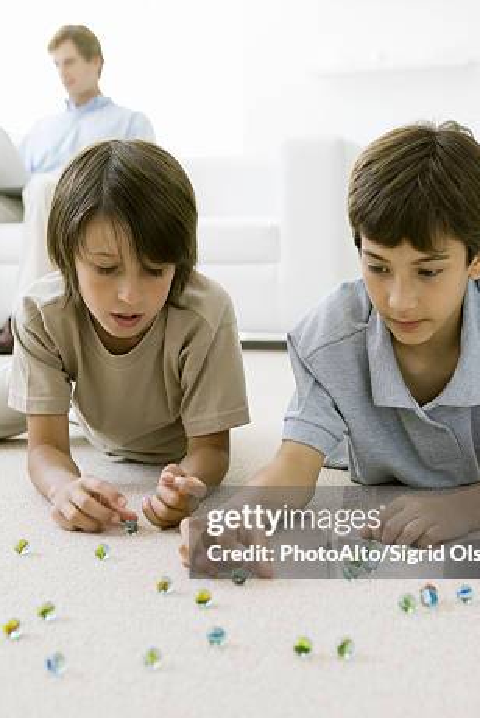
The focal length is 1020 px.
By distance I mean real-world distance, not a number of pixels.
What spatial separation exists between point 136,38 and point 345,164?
87.2 inches

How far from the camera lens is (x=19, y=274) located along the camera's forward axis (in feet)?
9.48

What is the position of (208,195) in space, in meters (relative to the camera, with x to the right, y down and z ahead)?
(-0.11, -0.55, 3.45)

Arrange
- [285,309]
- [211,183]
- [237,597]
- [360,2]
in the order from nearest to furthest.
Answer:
[237,597], [285,309], [211,183], [360,2]

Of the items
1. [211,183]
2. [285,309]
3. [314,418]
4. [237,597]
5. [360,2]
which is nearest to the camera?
[237,597]

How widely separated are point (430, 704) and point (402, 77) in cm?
391

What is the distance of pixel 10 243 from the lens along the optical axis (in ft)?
10.3

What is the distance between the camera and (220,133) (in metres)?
4.68

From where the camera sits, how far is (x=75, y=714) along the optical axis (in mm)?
653

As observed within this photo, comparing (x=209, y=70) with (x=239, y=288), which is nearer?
(x=239, y=288)

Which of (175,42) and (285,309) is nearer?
(285,309)

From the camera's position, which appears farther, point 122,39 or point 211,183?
point 122,39

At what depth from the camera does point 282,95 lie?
178 inches

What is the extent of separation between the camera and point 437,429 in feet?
3.83

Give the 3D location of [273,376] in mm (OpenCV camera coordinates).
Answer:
(77, 40, 2344)

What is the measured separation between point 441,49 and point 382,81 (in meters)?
0.28

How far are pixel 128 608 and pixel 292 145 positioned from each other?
215 cm

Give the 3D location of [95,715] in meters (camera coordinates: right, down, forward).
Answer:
(-0.09, 0.23, 0.65)

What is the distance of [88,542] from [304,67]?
12.2ft

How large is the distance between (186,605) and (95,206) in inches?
18.7

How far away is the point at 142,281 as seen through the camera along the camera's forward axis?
1.14 metres

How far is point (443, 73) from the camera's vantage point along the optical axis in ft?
13.8

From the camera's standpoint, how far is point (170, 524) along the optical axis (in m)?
1.08
